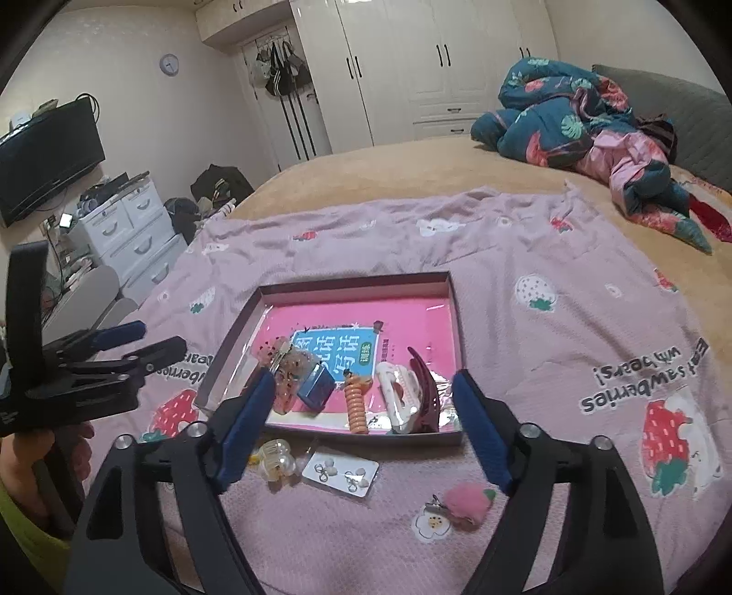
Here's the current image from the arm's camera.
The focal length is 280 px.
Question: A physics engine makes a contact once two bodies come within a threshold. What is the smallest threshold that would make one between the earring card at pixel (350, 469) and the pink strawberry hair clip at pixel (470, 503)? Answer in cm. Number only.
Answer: 5.3

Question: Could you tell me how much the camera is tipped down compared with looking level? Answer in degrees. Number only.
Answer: 40

